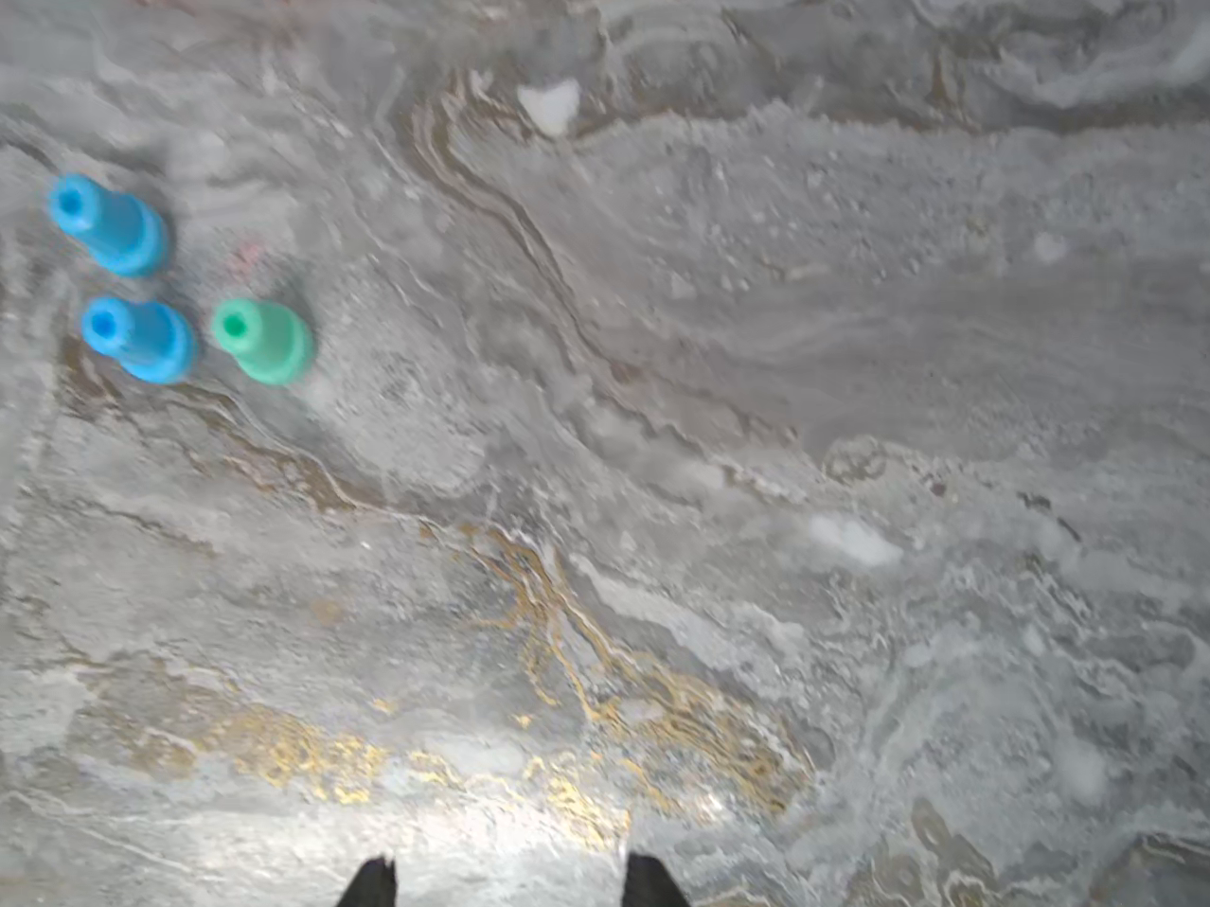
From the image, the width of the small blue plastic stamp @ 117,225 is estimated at 2 centimeters.
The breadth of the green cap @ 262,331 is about 3 centimeters.
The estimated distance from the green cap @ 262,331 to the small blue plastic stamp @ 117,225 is 6 centimeters.
